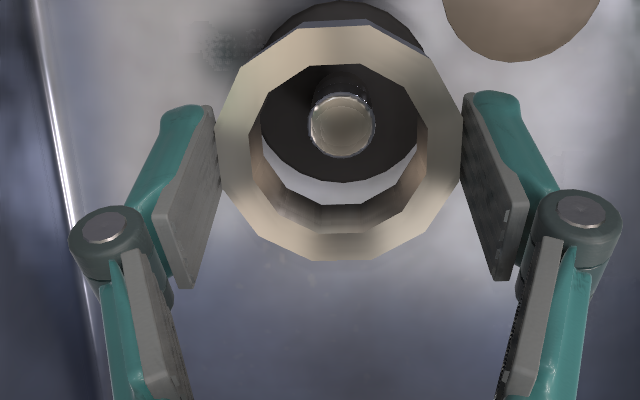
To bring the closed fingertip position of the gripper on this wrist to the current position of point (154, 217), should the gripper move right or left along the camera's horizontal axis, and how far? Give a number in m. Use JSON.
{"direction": "left", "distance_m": 0.039}

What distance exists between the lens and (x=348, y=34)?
123 mm

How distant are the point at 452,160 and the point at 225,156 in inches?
2.35

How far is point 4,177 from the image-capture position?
19.0 centimetres

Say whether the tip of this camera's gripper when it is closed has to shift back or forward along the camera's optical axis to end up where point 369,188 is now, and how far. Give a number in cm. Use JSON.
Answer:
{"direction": "forward", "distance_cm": 8.9}

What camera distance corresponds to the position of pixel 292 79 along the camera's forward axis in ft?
0.655

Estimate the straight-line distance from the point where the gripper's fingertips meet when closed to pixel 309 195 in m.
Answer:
0.092

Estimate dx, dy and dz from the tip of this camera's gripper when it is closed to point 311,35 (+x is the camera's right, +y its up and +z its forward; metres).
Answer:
(-0.007, 0.028, -0.013)

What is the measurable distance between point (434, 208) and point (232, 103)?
6.0 cm

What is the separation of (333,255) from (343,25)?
6.2cm

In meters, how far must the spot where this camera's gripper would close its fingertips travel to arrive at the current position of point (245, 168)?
0.025

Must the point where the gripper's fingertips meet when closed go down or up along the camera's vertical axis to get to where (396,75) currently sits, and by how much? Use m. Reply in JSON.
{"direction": "up", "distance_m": 0.019}

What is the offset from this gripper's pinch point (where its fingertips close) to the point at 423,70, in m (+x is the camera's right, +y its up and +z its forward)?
(0.020, 0.020, -0.010)

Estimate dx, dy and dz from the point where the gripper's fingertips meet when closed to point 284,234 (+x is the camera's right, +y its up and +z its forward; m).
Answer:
(-0.015, -0.021, 0.009)

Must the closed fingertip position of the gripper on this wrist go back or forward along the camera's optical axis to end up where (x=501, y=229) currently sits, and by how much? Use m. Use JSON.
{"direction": "back", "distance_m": 0.030}

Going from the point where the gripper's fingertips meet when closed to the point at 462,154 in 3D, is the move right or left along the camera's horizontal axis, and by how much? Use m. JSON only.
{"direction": "right", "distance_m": 0.033}

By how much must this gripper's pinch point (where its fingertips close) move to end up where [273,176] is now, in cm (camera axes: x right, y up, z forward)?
(-1.9, -0.4, 2.0)

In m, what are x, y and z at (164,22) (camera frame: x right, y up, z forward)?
(-0.061, 0.069, 0.201)

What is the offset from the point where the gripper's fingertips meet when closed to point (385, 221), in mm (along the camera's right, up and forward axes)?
(13, -17, 6)

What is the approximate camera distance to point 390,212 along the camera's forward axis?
0.144 m
